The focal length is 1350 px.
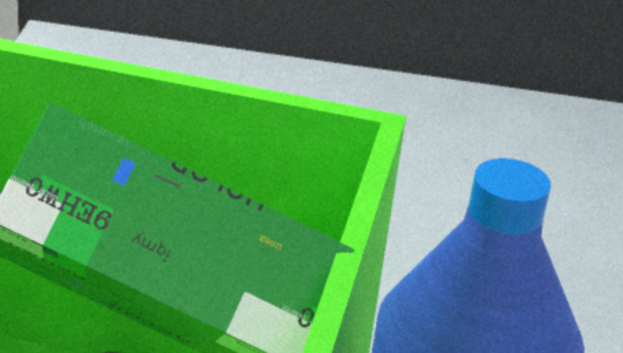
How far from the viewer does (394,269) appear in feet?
3.26

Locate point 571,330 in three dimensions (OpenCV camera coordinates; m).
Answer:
(0.107, 0.063, 0.561)

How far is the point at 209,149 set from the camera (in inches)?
30.37

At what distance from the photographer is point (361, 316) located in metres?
0.71

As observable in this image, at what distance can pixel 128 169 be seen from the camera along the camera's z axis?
625 millimetres

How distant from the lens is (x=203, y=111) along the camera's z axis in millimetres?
759

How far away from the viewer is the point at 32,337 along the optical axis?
2.892 ft

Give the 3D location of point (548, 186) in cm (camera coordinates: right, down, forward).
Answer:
(9.2, 0.4, 53.2)

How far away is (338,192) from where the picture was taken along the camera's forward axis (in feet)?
2.52

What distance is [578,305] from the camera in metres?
0.98

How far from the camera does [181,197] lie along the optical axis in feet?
2.06

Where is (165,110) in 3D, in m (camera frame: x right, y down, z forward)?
(-0.083, -0.038, 0.764)
